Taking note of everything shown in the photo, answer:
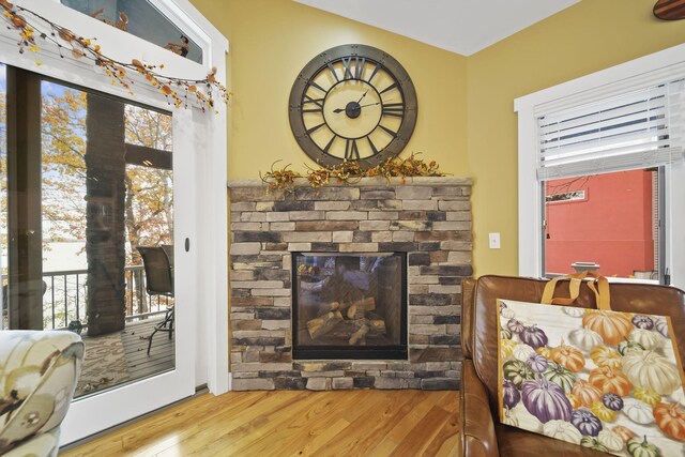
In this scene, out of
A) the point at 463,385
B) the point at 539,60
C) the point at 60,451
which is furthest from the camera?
the point at 539,60

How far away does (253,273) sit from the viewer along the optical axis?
188 cm

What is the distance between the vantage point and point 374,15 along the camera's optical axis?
6.27 feet

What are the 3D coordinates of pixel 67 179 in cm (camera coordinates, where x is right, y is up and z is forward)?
(-148, 27, 141)

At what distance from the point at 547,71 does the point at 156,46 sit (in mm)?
2447

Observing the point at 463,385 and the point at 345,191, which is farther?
the point at 345,191

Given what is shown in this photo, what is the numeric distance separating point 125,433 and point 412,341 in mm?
1802

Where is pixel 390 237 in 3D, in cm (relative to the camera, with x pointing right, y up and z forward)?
(34, -6, 188)

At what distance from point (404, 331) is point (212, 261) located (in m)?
1.47

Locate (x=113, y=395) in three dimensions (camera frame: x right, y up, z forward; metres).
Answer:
(-1.32, -0.96, 1.51)

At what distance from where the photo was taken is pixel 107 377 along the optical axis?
1545 millimetres

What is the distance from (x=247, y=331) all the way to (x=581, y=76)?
2.69 meters

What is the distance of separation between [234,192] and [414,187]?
1.28m

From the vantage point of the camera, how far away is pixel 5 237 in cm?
125

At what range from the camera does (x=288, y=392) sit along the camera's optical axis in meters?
1.86

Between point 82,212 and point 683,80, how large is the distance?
3.21 metres

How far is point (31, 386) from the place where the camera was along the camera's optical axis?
662 mm

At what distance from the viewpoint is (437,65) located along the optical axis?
202 centimetres

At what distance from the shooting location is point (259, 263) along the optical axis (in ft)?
6.18

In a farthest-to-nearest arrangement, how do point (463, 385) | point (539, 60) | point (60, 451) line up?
point (539, 60)
point (60, 451)
point (463, 385)

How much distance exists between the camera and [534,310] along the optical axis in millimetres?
1052

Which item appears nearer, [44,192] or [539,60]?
[44,192]

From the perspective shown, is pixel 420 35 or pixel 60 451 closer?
pixel 60 451
